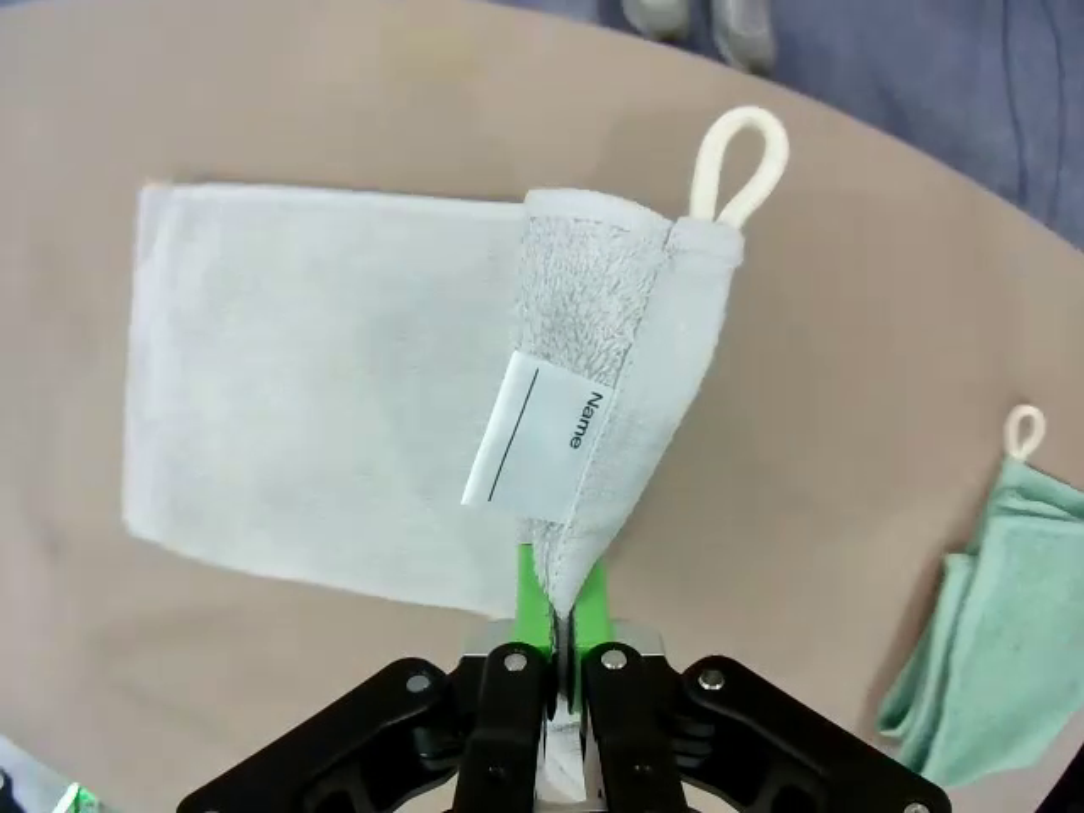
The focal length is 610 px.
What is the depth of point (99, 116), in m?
0.235
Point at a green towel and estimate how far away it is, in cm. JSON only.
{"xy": [988, 690], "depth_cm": 27.4}
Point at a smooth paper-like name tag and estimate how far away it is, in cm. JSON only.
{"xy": [547, 419], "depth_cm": 12.8}
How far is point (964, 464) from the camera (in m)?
0.268
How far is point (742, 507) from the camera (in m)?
0.274
